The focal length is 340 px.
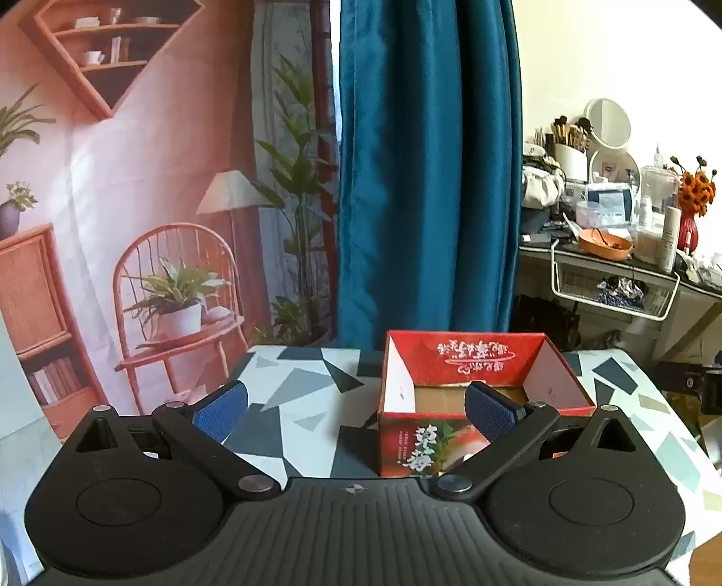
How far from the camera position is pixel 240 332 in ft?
3.587

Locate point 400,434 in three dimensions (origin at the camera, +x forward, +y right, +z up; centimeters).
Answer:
(40.6, 5.8, -16.6)

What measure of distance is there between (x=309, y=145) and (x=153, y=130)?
58.2cm

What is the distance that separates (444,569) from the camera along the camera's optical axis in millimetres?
38

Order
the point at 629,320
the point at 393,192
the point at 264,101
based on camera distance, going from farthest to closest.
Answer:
the point at 629,320, the point at 264,101, the point at 393,192

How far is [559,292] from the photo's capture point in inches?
28.52

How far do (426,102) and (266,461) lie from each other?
0.645 m

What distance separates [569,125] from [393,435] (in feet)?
3.531

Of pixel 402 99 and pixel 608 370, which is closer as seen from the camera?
pixel 402 99

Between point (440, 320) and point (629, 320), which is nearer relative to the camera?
point (440, 320)

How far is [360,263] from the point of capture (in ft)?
2.235

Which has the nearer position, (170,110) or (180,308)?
(170,110)

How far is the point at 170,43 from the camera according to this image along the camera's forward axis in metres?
0.627

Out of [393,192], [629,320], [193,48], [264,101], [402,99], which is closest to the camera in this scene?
[402,99]

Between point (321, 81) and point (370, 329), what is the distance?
975 millimetres

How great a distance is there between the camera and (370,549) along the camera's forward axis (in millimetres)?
43

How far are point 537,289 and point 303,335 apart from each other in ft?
3.162

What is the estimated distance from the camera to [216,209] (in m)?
0.923

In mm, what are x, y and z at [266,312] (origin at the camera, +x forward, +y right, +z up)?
(1168, -310, -29)

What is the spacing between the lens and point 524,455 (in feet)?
0.221

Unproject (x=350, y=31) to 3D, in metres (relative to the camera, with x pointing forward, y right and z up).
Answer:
(0.442, -0.007, 0.474)

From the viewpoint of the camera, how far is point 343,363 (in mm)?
746

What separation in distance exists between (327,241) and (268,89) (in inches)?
24.75
